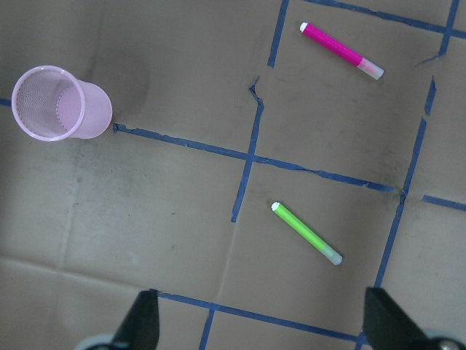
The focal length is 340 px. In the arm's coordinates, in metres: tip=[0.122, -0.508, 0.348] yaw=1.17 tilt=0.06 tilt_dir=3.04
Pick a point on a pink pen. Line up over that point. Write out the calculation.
Pink pen: at (308, 29)
Spot straight below the gripper: (247, 204)
Offset right in the picture ≈ 0.090 m
Offset up in the picture ≈ 0.248 m
Picture right, in the arm's axes = (cos(yaw), sin(yaw)) = (cos(1.17), sin(1.17)) = (0.390, 0.921)
Picture up, in the arm's axes = (-sin(yaw), cos(yaw)) = (-0.921, 0.390)
Move = offset right × picture right + offset up × picture up = 0.090 × (0.390, 0.921) + 0.248 × (-0.921, 0.390) = (-0.193, 0.180) m
New position = tip + move = (0.122, -0.508) + (-0.193, 0.180) = (-0.071, -0.328) m
Length of the move = √((-0.193)² + 0.180²) = 0.264 m
Lined up before the move (within 0.02 m)? 0.264 ≥ 0.02, so no
